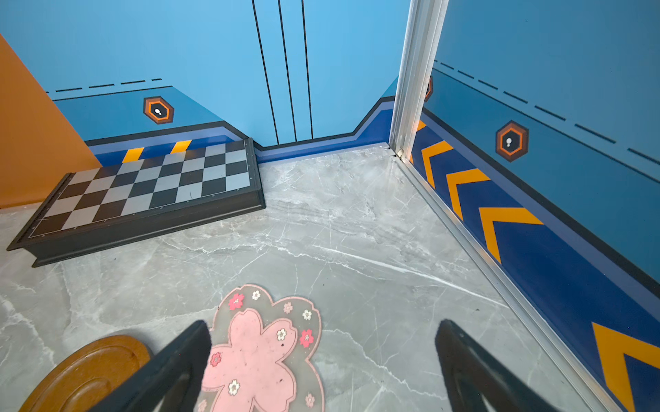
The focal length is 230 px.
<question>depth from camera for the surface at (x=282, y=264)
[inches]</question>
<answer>11.9</answer>
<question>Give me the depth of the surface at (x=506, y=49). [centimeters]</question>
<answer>28.0</answer>
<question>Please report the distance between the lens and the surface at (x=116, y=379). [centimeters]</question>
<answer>21.7</answer>
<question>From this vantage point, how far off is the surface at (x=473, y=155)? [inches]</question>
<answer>13.9</answer>
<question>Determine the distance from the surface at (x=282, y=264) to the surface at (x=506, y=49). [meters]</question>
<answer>0.373</answer>
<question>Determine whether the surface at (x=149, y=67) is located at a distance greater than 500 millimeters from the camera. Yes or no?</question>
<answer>no</answer>
